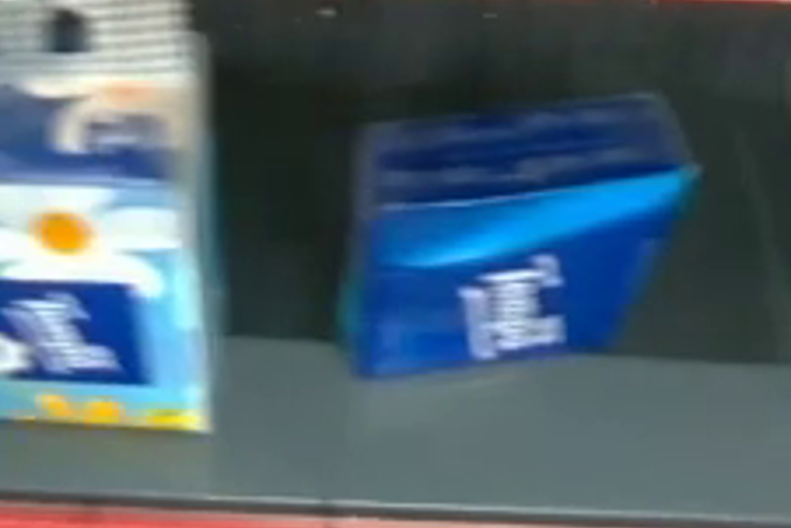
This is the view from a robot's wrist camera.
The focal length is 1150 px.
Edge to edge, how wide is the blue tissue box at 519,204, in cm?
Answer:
14.1 cm.
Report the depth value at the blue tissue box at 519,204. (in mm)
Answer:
472 mm.
